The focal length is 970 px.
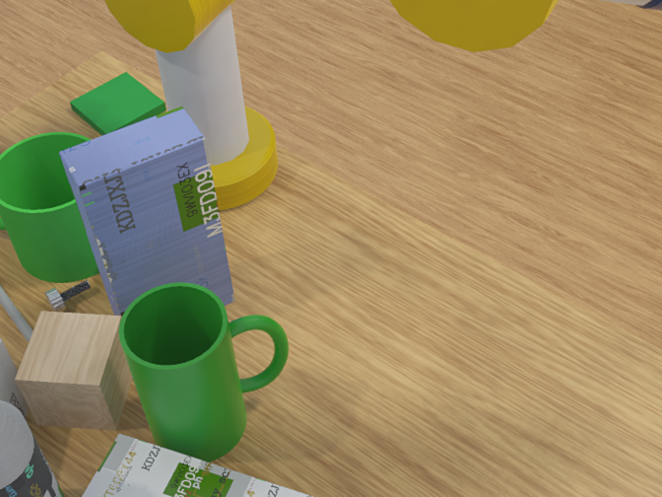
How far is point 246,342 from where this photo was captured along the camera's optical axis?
0.732 m

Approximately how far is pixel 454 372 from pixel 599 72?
67.52 inches

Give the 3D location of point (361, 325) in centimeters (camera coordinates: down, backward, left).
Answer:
(5.9, -73.8, -2.3)

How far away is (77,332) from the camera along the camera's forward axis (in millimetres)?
672

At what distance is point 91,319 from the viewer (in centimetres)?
68.0

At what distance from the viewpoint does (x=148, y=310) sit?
2.060ft

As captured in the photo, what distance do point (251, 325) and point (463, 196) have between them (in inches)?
56.41

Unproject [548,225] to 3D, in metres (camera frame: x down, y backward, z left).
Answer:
(-0.046, -1.947, -0.437)

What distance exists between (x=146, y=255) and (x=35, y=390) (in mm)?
115

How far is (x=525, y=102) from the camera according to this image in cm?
219.8

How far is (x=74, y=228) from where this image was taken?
2.421ft

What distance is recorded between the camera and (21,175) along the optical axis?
78.4 cm

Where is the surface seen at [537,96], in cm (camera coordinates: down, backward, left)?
(-34.7, -221.0, -47.1)

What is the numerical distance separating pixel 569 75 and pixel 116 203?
1.806m

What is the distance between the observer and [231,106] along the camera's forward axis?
77.7 cm

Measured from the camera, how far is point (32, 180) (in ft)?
2.612
